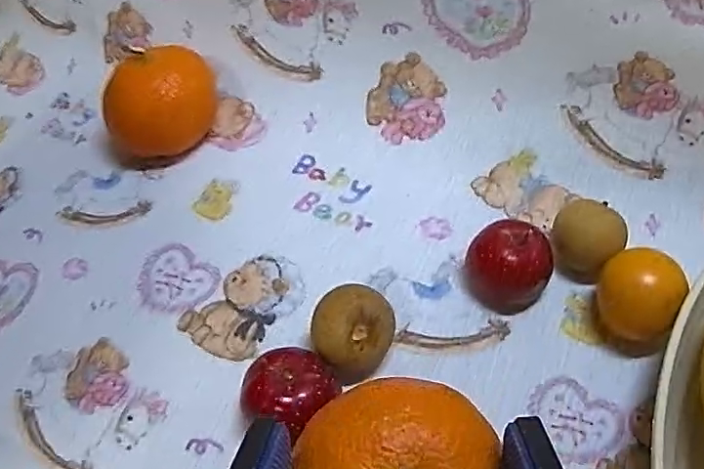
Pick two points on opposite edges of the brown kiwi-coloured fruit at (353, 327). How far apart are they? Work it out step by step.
Physical span ≈ 2.3 cm
Endpoints: (323, 297), (383, 357)
Apparent span = sqrt((383 - 323)^2 + (357 - 297)^2) = 85 px
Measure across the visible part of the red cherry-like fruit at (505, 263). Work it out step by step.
Physical span ≈ 2.6 cm
Endpoints: (469, 245), (546, 284)
Apparent span = sqrt((546 - 469)^2 + (284 - 245)^2) = 86 px
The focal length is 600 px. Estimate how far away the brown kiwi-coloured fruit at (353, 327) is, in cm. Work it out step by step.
Distance from the camera = focal length * physical span / apparent span = 600 * 2.3 / 85 = 16.2 cm
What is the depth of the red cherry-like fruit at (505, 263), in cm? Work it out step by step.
Distance from the camera = focal length * physical span / apparent span = 600 * 2.6 / 86 = 18.1 cm
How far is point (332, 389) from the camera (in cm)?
15.0
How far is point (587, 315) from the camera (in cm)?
18.2
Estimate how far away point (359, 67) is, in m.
0.214
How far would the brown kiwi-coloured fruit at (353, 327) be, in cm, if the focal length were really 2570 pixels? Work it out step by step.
Distance from the camera = focal length * physical span / apparent span = 2570 * 2.3 / 85 = 69.5 cm
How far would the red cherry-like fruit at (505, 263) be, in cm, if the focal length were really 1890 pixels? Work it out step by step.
Distance from the camera = focal length * physical span / apparent span = 1890 * 2.6 / 86 = 57.1 cm
